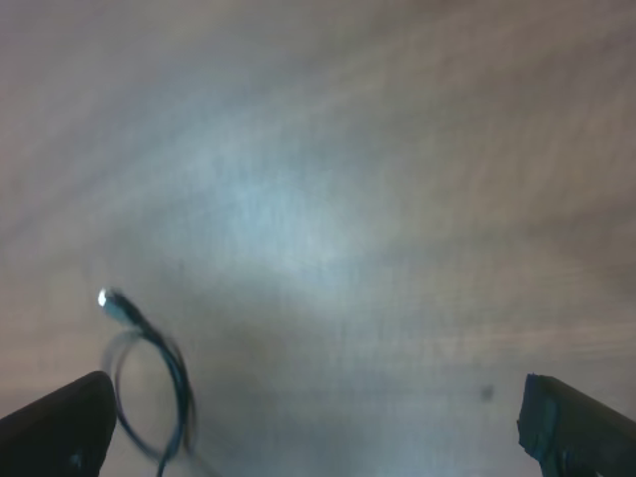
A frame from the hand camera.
Quick one: depth of the spot at pixel (x=82, y=282), in centimetres?
Answer: 33.6 centimetres
Let me check the distance from the spot at pixel (x=16, y=284) to the spot at pixel (x=92, y=247). Measure in centimetres.
Answer: 12.3 centimetres
Camera distance of the spot at pixel (x=384, y=270), in centimetres?
Answer: 21.1 centimetres
Report the depth difference of the spot at pixel (x=195, y=31) with respect to the spot at pixel (x=475, y=304). Measure in centimetres.
Answer: 6.1 centimetres
Could you tell me how far apart the spot at pixel (x=195, y=31) and the spot at pixel (x=305, y=339) really are, in centimetres?
Answer: 19.1 centimetres
Which is farther out, the spot at pixel (x=305, y=339) or the spot at pixel (x=92, y=247)?
Answer: The spot at pixel (x=92, y=247)
what is distance of the spot at pixel (x=16, y=284) to the camera
Measure in centimetres.
Answer: 38.7 centimetres
